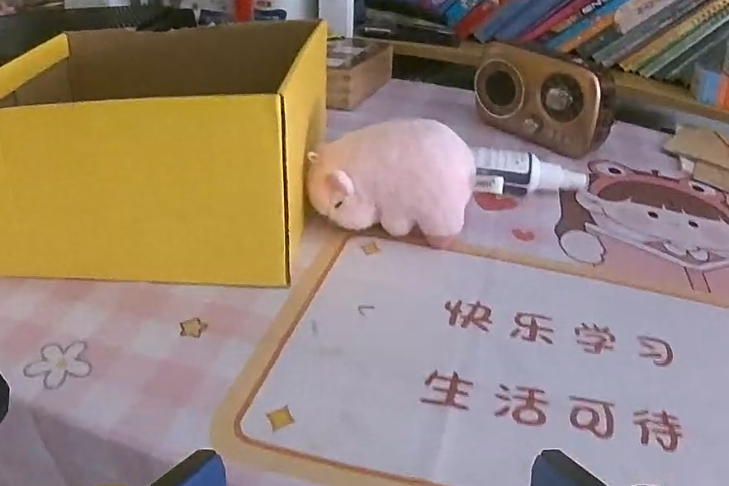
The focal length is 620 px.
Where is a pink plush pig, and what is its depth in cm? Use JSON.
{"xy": [399, 178], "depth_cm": 37.2}
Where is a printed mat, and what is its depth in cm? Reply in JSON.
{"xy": [605, 376], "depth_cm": 31.1}
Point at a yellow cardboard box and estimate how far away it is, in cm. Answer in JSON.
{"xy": [126, 186], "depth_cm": 31.7}
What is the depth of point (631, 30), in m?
0.671
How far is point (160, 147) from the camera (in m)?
0.302
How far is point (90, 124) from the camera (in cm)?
29.2
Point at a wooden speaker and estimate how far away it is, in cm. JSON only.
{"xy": [539, 100], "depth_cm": 53.6}
